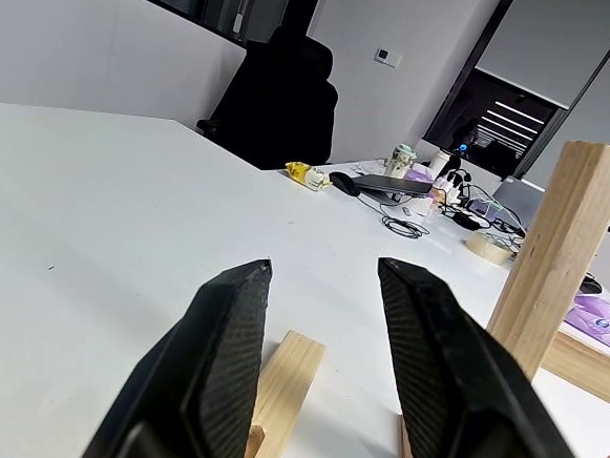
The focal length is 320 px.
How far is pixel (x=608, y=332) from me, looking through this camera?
607 millimeters

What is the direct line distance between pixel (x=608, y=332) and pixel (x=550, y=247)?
694 millimeters

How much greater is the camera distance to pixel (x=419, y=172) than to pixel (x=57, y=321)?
1173 millimeters

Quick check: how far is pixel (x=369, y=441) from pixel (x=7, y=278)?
269 millimeters

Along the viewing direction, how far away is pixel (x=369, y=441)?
212 millimeters

